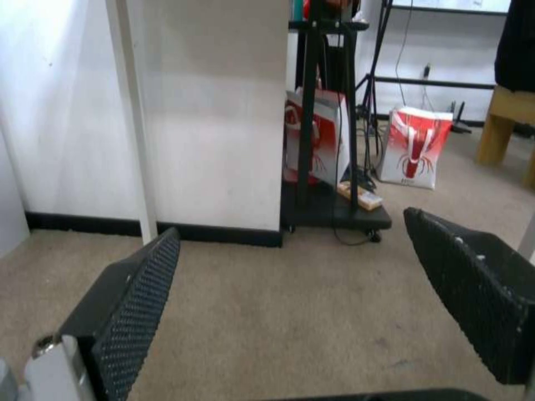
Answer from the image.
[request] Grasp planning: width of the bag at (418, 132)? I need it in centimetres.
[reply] 29 centimeters
